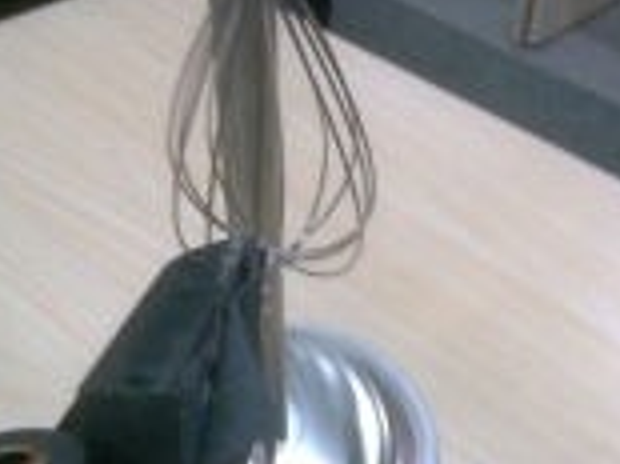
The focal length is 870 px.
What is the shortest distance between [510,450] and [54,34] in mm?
440

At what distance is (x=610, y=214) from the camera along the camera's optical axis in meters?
0.504

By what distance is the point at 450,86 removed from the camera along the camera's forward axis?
210.8 centimetres

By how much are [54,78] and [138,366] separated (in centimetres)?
55.5

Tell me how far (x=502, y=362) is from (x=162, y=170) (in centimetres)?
23.2

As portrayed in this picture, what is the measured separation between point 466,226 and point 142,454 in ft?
1.426

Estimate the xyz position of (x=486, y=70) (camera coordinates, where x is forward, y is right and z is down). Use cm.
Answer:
(215.6, 44.5, -40.6)

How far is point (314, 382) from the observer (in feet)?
1.309

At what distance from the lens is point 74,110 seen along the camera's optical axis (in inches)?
22.34

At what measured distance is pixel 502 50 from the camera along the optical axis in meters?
2.231

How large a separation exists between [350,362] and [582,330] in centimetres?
12.4

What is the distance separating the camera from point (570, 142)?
1.954 m

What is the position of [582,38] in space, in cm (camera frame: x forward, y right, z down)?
(228.9, 73.5, -52.2)

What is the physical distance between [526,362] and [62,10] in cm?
44.0

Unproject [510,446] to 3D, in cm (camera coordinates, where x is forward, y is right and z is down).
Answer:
(38.5, 9.1, 9.7)

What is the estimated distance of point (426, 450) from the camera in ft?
1.234

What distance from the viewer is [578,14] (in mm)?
2313

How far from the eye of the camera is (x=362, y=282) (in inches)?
18.12
